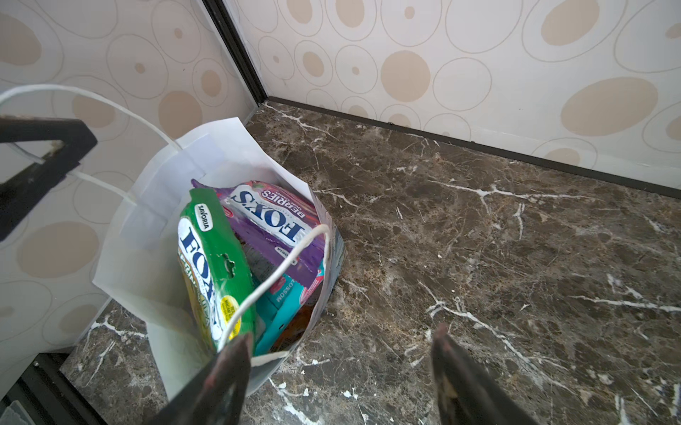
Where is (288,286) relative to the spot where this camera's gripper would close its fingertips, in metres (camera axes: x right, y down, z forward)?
(-0.045, 0.011, 0.115)

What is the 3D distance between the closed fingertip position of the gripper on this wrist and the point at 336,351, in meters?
0.33

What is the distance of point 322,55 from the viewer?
1.782 ft

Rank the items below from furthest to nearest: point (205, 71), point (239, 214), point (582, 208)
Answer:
point (205, 71), point (582, 208), point (239, 214)

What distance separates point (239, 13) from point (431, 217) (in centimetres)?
60.4

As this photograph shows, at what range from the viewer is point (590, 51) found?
0.34 metres

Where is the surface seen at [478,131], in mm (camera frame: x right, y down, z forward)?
(303, -162, 519)

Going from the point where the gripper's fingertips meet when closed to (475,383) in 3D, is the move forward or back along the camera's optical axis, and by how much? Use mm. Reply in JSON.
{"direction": "back", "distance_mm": 25}

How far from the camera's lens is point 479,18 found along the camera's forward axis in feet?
1.21

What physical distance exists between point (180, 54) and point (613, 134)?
855 millimetres

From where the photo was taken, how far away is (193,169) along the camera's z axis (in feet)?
0.84

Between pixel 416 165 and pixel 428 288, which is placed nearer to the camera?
pixel 428 288

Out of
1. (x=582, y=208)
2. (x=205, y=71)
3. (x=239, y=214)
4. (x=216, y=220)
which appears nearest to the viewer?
(x=216, y=220)

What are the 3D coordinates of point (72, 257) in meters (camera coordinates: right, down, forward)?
(-0.516, 0.084, 0.459)

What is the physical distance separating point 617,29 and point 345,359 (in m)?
0.57

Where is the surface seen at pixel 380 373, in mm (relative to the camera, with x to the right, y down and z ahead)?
(62, 228, 358)

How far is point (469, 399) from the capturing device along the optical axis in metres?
0.07

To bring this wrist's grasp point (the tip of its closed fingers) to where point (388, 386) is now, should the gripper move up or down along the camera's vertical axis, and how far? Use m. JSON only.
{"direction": "down", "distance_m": 0.190}

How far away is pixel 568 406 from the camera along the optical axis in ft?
1.01

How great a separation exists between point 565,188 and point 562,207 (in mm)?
41

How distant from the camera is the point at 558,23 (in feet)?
1.10

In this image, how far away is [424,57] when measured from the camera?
0.45 meters

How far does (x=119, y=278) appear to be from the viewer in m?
0.20

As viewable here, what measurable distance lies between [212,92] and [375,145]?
0.44m

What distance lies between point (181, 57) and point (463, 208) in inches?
26.24

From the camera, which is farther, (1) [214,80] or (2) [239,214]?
(1) [214,80]

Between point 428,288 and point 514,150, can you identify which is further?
point 514,150
